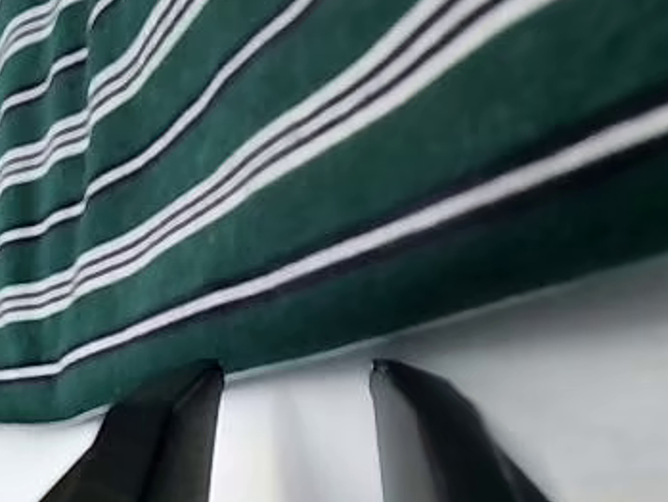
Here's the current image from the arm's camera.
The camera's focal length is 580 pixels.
Input: Find the cloth and give the pixel. It may not be in the frame, in which case answer "null".
Output: <286, 106>
Input: Let me check the distance from pixel <23, 399> to pixel <113, 75>.
Output: 9.0 centimeters
Input: Quick one: pixel <441, 56> or pixel <83, 276>, which is farther out from the camera?
Output: Pixel <83, 276>
